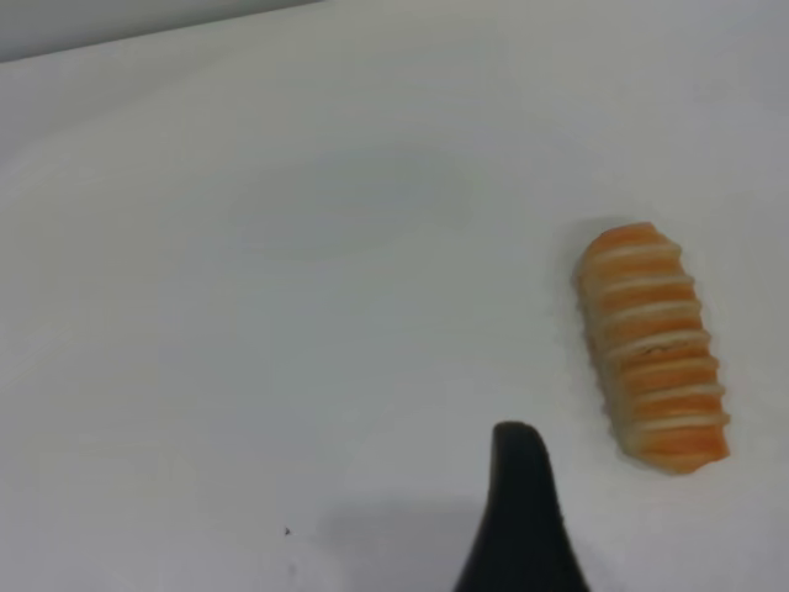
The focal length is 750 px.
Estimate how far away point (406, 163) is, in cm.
51.9
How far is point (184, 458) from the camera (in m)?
0.461
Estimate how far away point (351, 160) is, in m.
0.522
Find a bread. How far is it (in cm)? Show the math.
Position in the image: (654, 348)
Edges: (616, 229), (688, 472)
Apparent span = sqrt((688 - 616)^2 + (472 - 229)^2) = 253 px
Actual span ≈ 14.6 cm
Distance from the camera = focal length * actual span / apparent span = 750 * 14.6 / 253 = 43.3 cm
